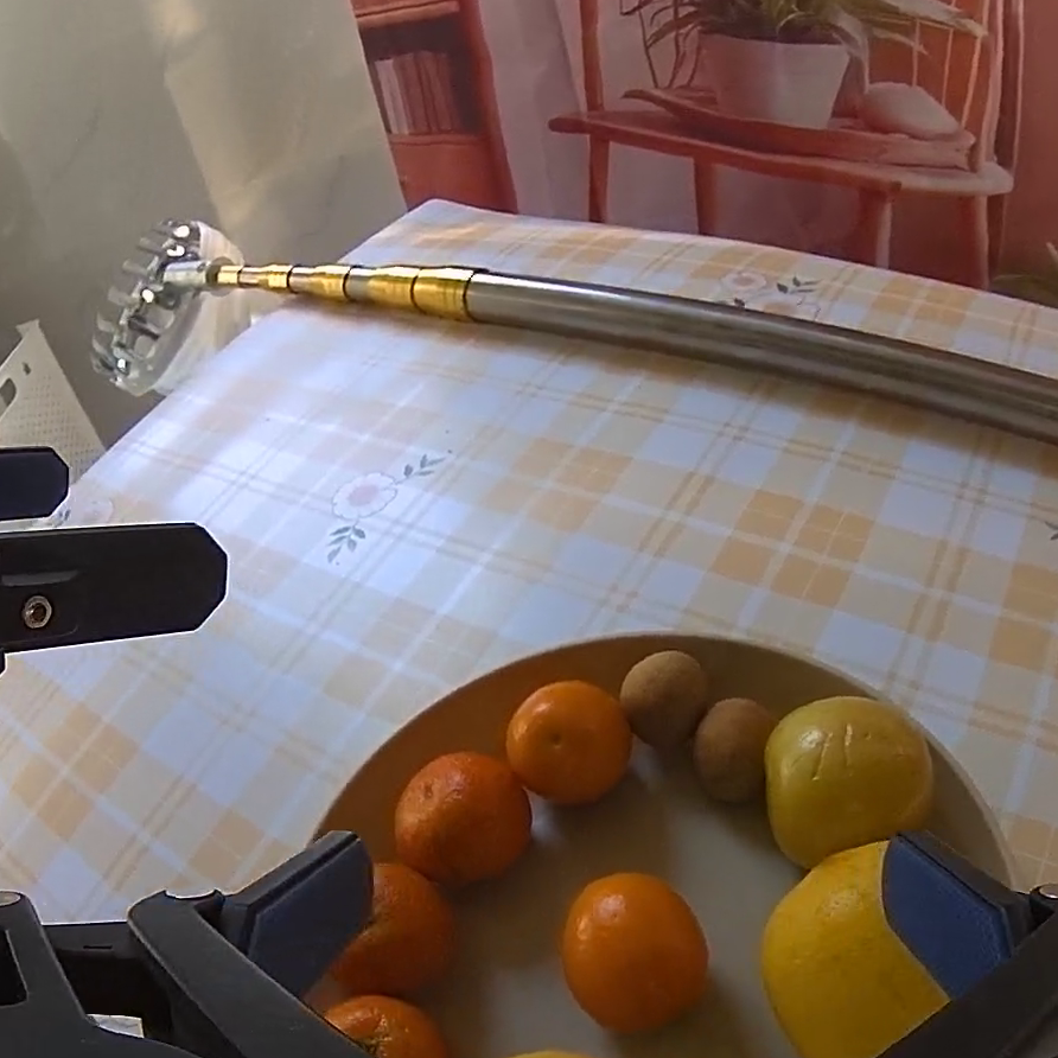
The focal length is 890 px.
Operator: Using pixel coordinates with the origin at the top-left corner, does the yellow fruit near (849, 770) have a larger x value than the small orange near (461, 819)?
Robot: yes
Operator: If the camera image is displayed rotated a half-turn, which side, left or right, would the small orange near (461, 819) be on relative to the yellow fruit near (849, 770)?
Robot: right
